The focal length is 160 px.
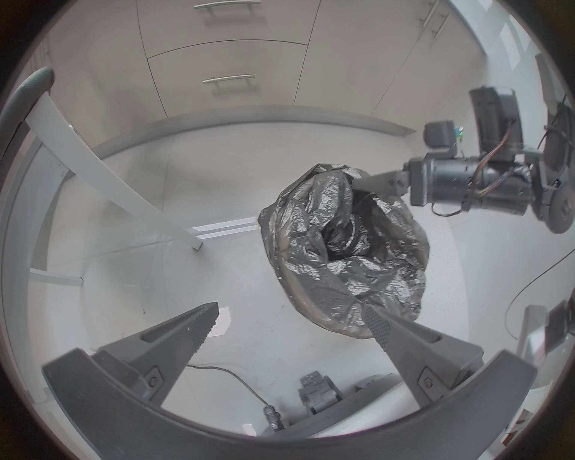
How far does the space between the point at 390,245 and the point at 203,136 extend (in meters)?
0.69

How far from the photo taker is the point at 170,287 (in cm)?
33.7

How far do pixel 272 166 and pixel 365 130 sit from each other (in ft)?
2.02

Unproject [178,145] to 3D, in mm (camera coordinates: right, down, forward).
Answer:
(-418, -329, 469)

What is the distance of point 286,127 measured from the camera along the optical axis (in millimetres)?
588

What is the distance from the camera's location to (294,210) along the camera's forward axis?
18.4cm

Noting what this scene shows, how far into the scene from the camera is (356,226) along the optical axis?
0.833ft

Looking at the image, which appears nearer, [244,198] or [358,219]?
[358,219]

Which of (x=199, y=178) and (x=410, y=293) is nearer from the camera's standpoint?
(x=410, y=293)

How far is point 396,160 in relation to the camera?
0.68 m

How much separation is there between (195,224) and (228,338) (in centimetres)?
32.0

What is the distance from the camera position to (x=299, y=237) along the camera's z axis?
0.563 feet

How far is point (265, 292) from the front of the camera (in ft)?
1.26

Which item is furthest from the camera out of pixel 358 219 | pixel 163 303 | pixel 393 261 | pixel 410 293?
pixel 163 303

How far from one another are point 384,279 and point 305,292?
116mm

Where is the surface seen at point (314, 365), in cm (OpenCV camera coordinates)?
(7.0, 36.4, 33.9)

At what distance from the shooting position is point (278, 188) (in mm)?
488

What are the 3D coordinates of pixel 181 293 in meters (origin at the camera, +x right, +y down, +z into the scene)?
(-0.280, 0.160, 0.340)

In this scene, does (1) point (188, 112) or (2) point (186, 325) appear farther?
(1) point (188, 112)

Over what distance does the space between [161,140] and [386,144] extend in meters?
1.10

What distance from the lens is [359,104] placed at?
0.51m

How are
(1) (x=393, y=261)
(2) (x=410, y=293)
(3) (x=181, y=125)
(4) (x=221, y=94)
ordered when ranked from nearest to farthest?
(2) (x=410, y=293) < (1) (x=393, y=261) < (4) (x=221, y=94) < (3) (x=181, y=125)

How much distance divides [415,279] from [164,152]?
2.611 feet
